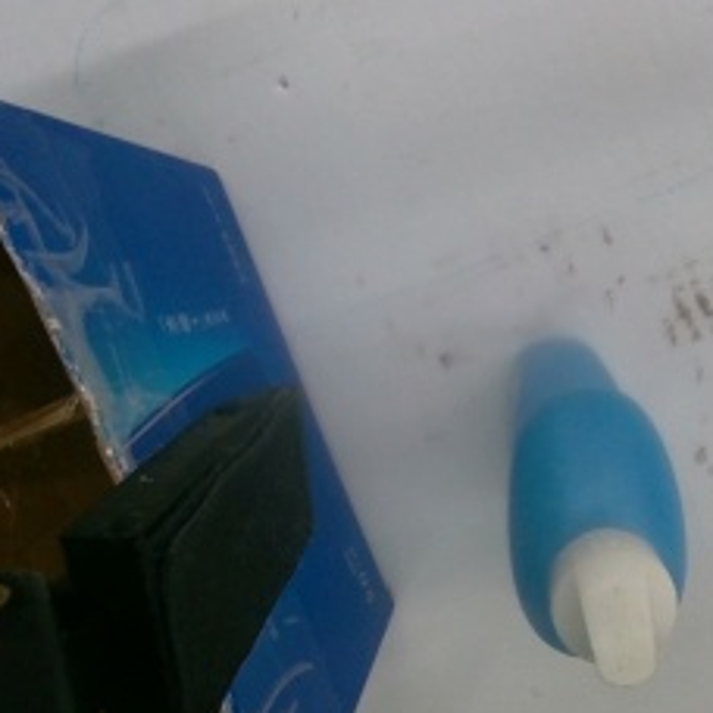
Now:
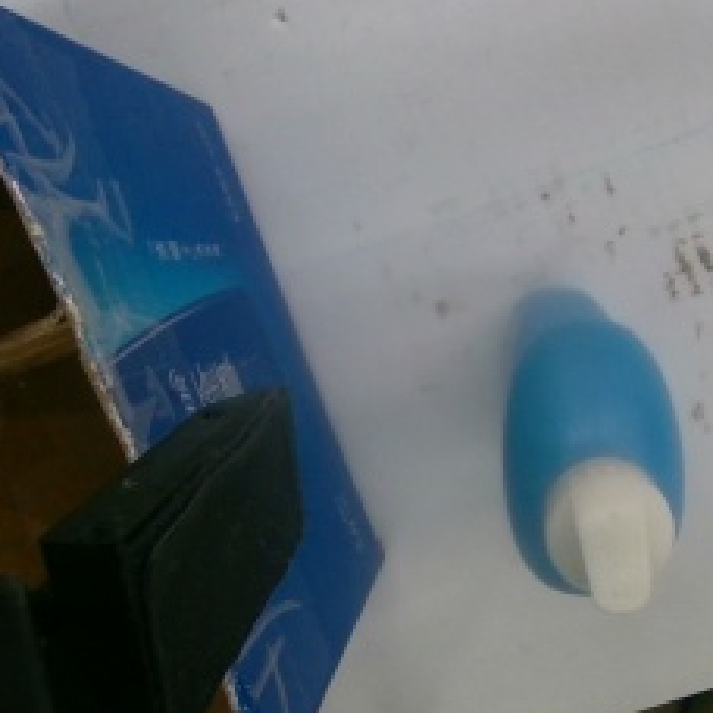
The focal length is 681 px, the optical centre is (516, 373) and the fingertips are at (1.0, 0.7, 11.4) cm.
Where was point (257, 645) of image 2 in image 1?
[273, 711]
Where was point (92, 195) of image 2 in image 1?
[105, 280]
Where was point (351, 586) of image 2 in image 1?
[362, 640]
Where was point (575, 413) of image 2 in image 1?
[576, 484]
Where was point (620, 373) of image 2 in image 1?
[620, 441]
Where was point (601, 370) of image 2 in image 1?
[602, 439]
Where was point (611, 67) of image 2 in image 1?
[605, 121]
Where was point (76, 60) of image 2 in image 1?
[88, 147]
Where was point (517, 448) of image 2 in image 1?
[521, 514]
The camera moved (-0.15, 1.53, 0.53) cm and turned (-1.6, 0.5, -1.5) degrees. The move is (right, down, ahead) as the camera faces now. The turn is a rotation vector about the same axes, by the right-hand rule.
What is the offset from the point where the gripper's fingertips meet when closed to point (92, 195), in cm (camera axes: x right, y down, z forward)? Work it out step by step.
Match in image 1: (105, 280)
Lens distortion: small
Without the rotation = (105, 280) rotated by (1.6, -0.5, 1.5) degrees = (98, 249)
Shift in y = 249 − 195 = 54 px
Pixels from centre = 249 − 373 = -124 px
Depth = (focal length × move down − pixels from centre × move ahead) / shift = (681 × 1.53 − (-124) × 0.53) / 54 = (1041.93 − (-65.72)) / 54 = 1107.65 / 54 = 20.5 cm
Right of the camera ≈ -12.9 cm
Down from the camera ≈ -5.4 cm
Offset = (right, down, depth) − fingertips = (-12.9, -5.4, 20.5) − (1.0, 0.7, 11.4) = (-13.9, -6.1, 9.1) cm
Would closing now pinch that exact spot? no
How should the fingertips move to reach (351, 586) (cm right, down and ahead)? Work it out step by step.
Match in image 1: (362, 640)
Lens distortion: small
Without the rotation = (362, 640) rotated by (1.6, -0.5, 1.5) degrees = (351, 615)
Shift in y = 615 − 586 = 29 px
Pixels from centre = 615 − 373 = 242 px
Depth = (focal length × move down − pixels from centre × move ahead) / shift = (681 × 1.53 − 242 × 0.53) / 29 = (1041.93 − 128.26) / 29 = 913.67 / 29 = 31.5 cm
Right of the camera = (x − centre x) × depth / focal length = (351 − 516) × 31.5 / 681 = -7.6 cm
Down from the camera = (y − centre y) × depth / focal length = (586 − 373) × 31.5 / 681 = 9.9 cm
Offset = (right, down, depth) − fingertips = (-7.6, 9.9, 31.5) − (1.0, 0.7, 11.4) = (-8.6, 9.2, 20.1) cm
Would closing now pinch that exact spot? no
